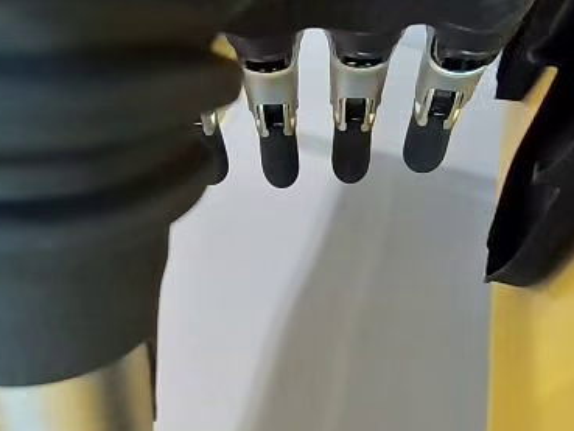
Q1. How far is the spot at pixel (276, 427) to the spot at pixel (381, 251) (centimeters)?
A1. ~29.8 centimeters.

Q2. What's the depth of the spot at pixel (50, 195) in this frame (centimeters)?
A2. ~6.3 centimeters.

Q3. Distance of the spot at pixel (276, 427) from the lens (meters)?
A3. ~0.594 meters.

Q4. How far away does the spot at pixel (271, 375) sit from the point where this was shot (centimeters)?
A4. ~63.0 centimeters.

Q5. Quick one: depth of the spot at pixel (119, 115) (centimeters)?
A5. ~6.3 centimeters.

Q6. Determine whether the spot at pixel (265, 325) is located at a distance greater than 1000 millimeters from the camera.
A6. No.

